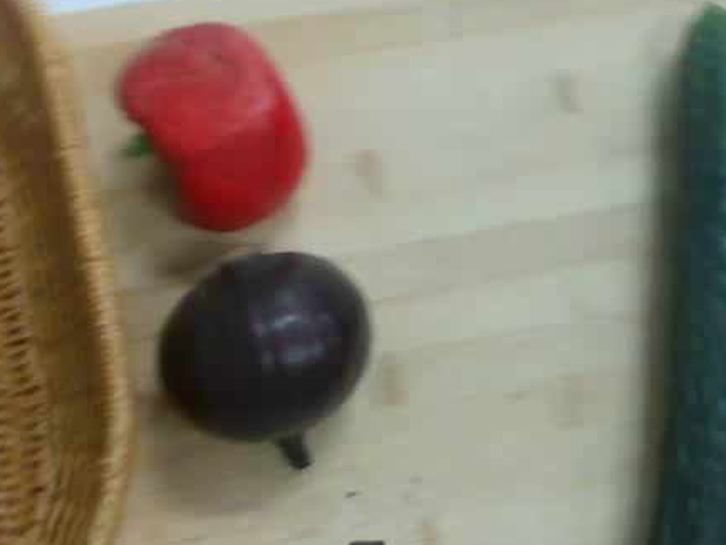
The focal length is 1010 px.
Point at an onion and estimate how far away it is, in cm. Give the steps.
Pixel: (264, 344)
Edge pixels: (211, 434), (320, 257)
Size in pixels = √((320 − 211)² + (434 − 257)²) = 208 px
Physical size ≈ 7.8 cm
Depth = focal length × physical size / size in pixels = 1010 × 7.8 / 208 = 37.9 cm
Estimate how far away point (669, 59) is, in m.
0.47
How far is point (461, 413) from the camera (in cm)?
42.6
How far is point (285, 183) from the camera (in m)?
0.41
